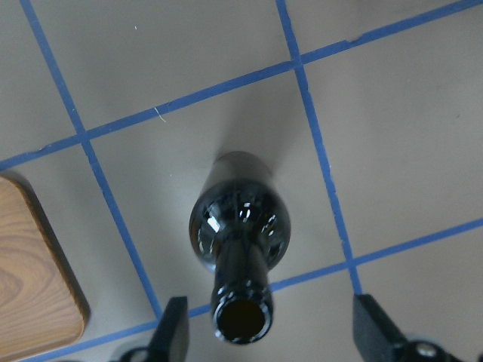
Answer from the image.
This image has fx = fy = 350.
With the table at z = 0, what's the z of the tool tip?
24.0 cm
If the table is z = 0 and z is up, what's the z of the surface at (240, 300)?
24.7 cm
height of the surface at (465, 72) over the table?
0.0 cm
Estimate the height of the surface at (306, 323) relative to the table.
0.0 cm
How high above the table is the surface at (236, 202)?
16.2 cm
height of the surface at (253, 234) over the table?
18.3 cm
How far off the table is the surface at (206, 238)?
16.6 cm
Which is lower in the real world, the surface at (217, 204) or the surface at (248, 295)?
the surface at (217, 204)
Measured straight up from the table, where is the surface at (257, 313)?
24.8 cm
